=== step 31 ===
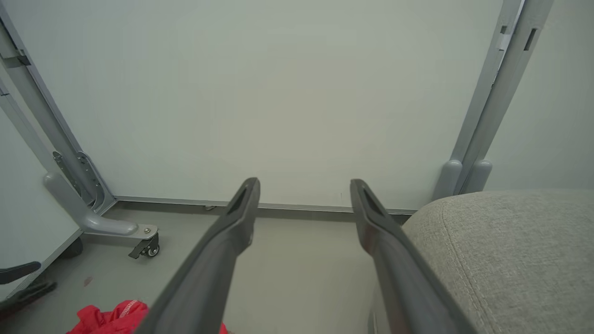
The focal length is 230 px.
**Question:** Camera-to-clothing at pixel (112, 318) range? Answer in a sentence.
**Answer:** The clothing at pixel (112, 318) appears at a camera distance of 12.6 inches.

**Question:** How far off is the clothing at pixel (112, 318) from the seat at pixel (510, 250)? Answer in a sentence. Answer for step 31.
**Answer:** The actual distance between the seat at pixel (510, 250) and the clothing at pixel (112, 318) is close to 19.8 inches.

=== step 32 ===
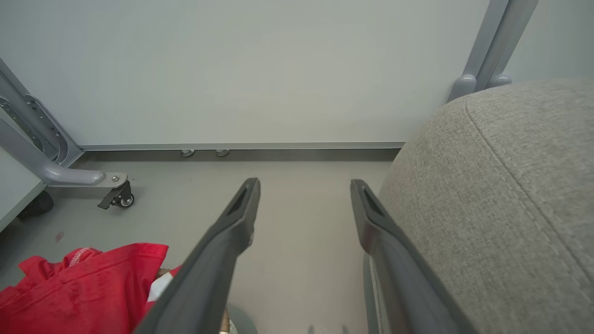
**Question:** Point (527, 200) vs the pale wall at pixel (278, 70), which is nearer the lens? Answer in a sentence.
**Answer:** Between point (527, 200) and the pale wall at pixel (278, 70), the one closer to the camera is point (527, 200).

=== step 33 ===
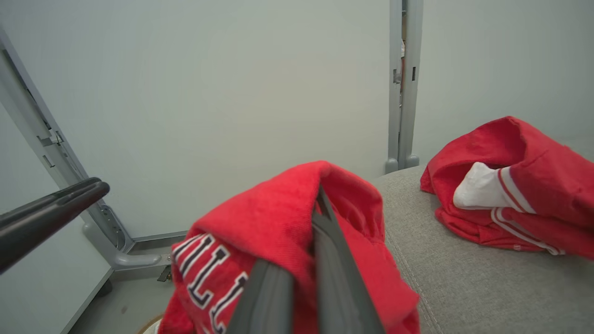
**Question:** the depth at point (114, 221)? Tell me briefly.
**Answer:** In camera coordinates, point (114, 221) has a depth of 30.1 inches.

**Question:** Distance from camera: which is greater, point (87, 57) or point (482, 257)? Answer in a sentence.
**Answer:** When point (87, 57) and point (482, 257) are compared by camera distance, the farther is point (87, 57).

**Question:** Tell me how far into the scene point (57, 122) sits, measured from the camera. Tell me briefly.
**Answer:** The depth at point (57, 122) is 24.2 inches.

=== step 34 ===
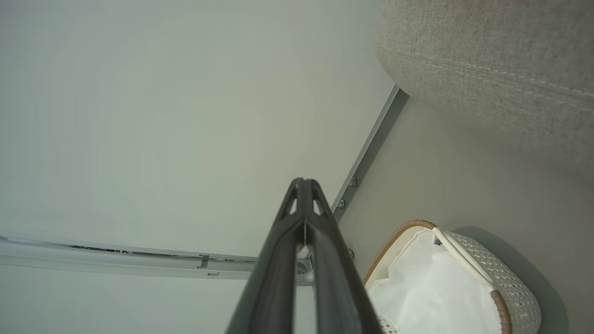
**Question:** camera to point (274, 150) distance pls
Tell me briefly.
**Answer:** In camera coordinates, point (274, 150) has a depth of 26.9 inches.

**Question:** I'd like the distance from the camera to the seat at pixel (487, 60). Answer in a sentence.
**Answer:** Measured from the camera, the seat at pixel (487, 60) is 6.4 inches away.

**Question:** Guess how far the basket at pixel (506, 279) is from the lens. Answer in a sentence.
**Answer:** The camera sees the basket at pixel (506, 279) at a depth of 11.9 inches.

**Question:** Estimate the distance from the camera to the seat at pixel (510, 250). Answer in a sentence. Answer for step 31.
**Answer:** The distance between the lens and the seat at pixel (510, 250) is 7.5 inches.

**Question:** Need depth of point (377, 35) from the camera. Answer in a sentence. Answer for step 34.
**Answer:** The estimated depth of point (377, 35) from the camera is 12.5 inches.

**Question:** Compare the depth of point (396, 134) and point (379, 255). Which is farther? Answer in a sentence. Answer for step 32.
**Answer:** Looking at point (396, 134) and point (379, 255), the one further back is point (396, 134).

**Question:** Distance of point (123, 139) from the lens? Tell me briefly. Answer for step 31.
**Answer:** The distance from the camera to point (123, 139) is 22.4 inches.

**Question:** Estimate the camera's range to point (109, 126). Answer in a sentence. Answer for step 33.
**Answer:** As far as I can tell, point (109, 126) is 24.8 inches from the camera.

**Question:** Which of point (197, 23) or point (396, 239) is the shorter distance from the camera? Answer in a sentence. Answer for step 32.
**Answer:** Out of point (197, 23) and point (396, 239), closest to the camera is point (396, 239).

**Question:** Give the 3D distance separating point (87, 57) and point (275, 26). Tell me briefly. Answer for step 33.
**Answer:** The distance separating point (87, 57) and point (275, 26) is roughly 18.9 inches.

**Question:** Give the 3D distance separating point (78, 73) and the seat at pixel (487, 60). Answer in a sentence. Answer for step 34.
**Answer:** Measured in 3D, the distance from point (78, 73) to the seat at pixel (487, 60) is 28.2 inches.

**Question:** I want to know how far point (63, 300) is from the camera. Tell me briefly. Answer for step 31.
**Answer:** The distance from the camera to point (63, 300) is 19.7 inches.

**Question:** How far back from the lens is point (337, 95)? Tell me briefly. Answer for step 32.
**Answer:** The depth at point (337, 95) is 18.1 inches.

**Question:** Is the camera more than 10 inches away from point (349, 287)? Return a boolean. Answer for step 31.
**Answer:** True

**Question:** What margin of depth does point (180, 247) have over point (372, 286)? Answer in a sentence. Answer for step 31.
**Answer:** From the viewpoint, point (180, 247) is farther than point (372, 286) by approximately 4.4 inches.

